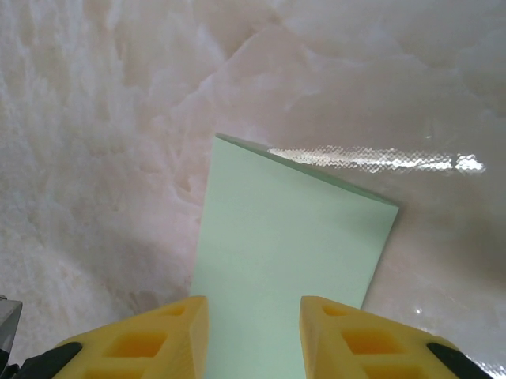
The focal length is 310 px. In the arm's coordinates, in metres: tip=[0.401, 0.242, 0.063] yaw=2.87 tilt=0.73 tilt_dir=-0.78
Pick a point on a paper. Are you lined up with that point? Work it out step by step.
Paper: pixel (287, 233)
Spot straight below the gripper: (326, 264)
Gap right in the image ≈ -0.019 m
Gap up in the image ≈ 0.011 m
Image right, in the arm's axes = (cos(yaw), sin(yaw)) = (cos(2.87), sin(2.87)) = (-0.963, 0.268)
Image up, in the arm's axes = (-sin(yaw), cos(yaw)) = (-0.268, -0.963)
Move = gap right * image right + gap up * image up = -0.019 * (-0.963, 0.268) + 0.011 * (-0.268, -0.963) = (0.015, -0.016) m
New position = tip + move = (0.401, 0.242) + (0.015, -0.016) = (0.416, 0.226) m
Length of the move = sqrt(0.015^2 + (-0.016)^2) = 0.022 m
Lined up (within 0.02 m)? 0.022 >= 0.02, so no
